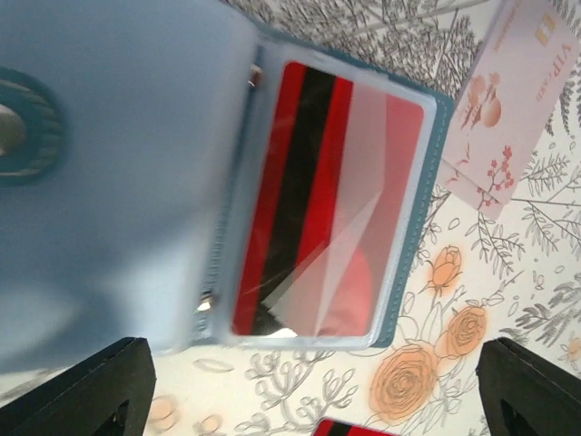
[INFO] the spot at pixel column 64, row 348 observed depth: 4.0 inches.
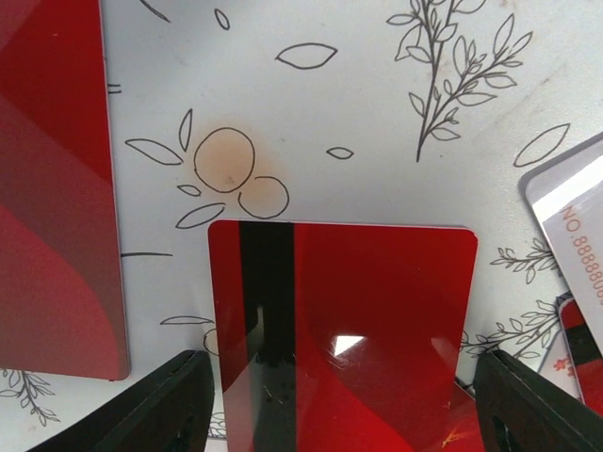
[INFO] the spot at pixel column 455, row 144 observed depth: 2.9 inches.
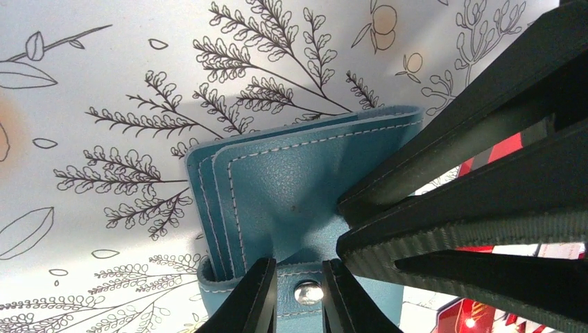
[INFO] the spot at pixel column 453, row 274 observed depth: 3.2 inches.
